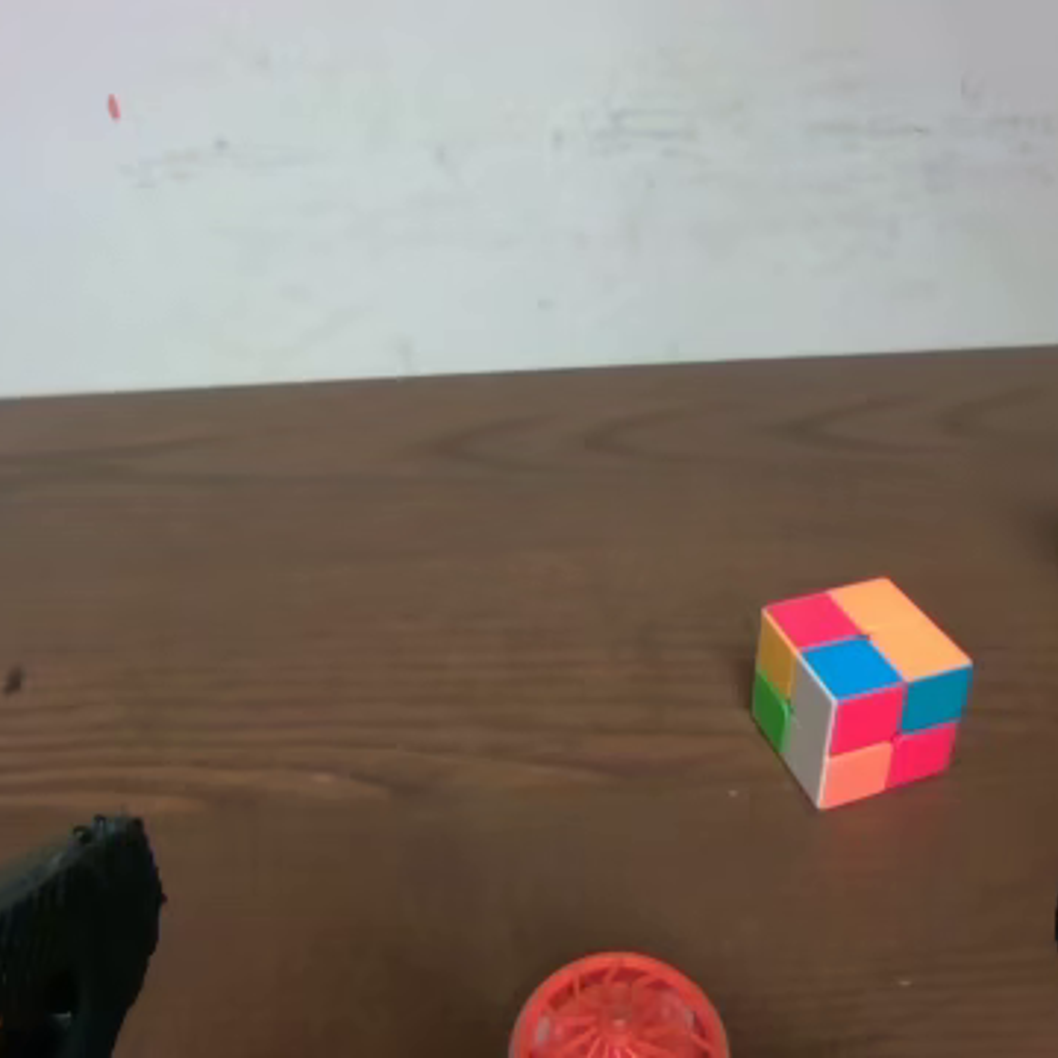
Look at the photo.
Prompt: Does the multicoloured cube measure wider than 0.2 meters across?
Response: no

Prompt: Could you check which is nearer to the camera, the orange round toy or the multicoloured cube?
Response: the orange round toy

